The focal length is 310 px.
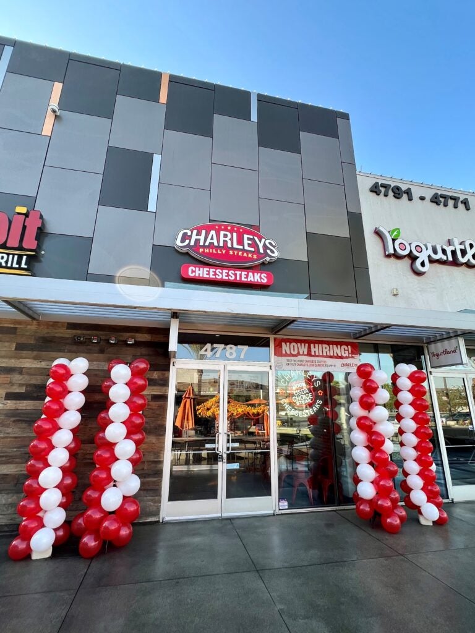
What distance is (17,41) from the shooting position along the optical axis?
5961 mm

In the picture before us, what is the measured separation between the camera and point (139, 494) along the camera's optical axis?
467cm

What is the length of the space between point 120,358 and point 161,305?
1594 millimetres

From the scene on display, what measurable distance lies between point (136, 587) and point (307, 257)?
5.37 metres

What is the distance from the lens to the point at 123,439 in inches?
156

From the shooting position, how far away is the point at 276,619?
8.71 feet

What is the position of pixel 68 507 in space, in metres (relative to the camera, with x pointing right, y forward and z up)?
(-2.41, 4.43, -2.74)

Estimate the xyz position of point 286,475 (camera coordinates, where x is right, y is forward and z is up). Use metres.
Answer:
(0.83, 5.29, -2.71)

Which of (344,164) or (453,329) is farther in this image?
(344,164)

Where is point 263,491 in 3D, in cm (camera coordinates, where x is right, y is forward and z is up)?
(43, 510, -288)

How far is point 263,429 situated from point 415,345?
354 centimetres

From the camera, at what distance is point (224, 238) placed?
564cm

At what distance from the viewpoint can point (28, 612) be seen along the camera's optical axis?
2.71 m

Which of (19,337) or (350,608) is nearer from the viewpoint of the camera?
(350,608)

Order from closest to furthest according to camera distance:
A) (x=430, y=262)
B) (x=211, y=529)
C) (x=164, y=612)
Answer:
(x=164, y=612)
(x=211, y=529)
(x=430, y=262)

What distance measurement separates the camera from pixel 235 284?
552 cm

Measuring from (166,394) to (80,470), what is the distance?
5.24 feet

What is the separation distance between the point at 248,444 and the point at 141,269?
137 inches

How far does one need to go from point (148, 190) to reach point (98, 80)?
270 centimetres

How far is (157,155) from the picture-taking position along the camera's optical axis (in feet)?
19.6

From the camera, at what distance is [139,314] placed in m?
4.64

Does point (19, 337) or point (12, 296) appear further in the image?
point (19, 337)

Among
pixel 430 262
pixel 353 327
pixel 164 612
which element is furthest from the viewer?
pixel 430 262
